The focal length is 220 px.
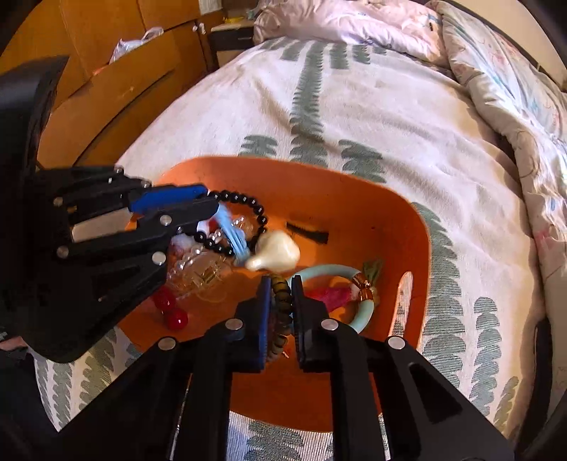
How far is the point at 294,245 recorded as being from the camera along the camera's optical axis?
16.1 cm

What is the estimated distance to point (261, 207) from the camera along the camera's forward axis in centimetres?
18.9

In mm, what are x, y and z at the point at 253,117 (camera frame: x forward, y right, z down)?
(290, -39, -160)

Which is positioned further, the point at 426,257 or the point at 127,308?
the point at 426,257

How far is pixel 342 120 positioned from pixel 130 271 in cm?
30.3

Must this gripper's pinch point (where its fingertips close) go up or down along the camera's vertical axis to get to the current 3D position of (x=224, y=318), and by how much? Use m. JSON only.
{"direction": "down", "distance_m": 0.036}

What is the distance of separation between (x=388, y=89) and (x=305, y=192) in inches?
13.98

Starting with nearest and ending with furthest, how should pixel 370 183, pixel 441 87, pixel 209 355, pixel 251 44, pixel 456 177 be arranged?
pixel 209 355
pixel 370 183
pixel 456 177
pixel 441 87
pixel 251 44

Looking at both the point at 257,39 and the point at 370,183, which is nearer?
the point at 370,183

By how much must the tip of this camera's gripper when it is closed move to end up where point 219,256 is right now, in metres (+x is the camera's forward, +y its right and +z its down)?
(0.027, -0.045, -0.015)

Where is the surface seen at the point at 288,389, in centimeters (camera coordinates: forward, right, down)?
(12.0, 0.6, 11.0)

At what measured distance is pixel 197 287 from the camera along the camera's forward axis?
149 millimetres

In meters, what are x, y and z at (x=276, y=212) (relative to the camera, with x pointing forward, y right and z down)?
(0.191, -0.003, -0.014)

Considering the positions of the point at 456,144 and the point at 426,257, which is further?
the point at 456,144

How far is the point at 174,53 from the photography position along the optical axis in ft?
2.366

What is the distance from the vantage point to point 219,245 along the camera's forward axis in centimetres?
16.3

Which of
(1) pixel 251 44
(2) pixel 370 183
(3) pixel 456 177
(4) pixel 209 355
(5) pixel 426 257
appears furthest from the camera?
(1) pixel 251 44

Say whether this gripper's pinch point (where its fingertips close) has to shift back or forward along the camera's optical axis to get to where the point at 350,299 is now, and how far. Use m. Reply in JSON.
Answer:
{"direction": "forward", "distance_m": 0.021}

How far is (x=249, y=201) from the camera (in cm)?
18.6

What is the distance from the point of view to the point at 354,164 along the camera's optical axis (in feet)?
0.742

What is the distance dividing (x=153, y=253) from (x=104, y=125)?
887 mm

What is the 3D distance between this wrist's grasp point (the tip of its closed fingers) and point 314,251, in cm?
6.2

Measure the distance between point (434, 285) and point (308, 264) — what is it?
0.110 m

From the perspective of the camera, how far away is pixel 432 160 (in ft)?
0.738

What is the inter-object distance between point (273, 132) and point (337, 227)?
0.168m

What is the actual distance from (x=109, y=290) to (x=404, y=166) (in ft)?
0.875

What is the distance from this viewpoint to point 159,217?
0.362 ft
